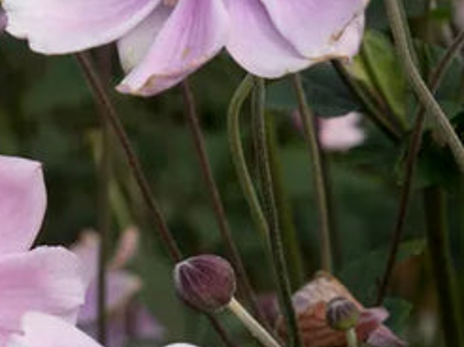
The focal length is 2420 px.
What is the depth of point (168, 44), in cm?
44.9
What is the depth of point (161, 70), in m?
0.444
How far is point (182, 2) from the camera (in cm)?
45.6
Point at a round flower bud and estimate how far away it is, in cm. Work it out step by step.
Location: (204, 283)
Endpoints: (174, 272), (232, 293)
Size in pixels = √((232 − 174)² + (293 − 272)²) = 62 px
True size ≈ 1.1 cm
Depth = focal length × true size / size in pixels = 2420 × 1.1 / 62 = 42.9 cm
